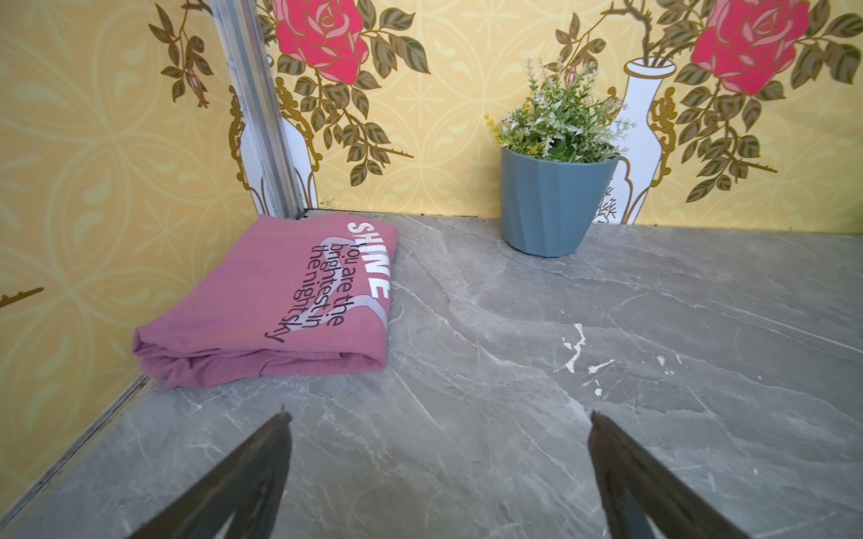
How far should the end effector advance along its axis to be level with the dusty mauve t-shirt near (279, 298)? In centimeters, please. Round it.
Around 18 centimeters
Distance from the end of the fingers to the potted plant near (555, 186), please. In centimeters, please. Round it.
Around 30 centimeters
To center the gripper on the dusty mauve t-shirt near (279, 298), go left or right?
Left
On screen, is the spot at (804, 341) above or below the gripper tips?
Above
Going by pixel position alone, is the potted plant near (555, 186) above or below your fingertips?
Above
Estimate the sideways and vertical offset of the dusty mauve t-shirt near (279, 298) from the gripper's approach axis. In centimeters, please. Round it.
Left by 15 centimeters and down by 7 centimeters
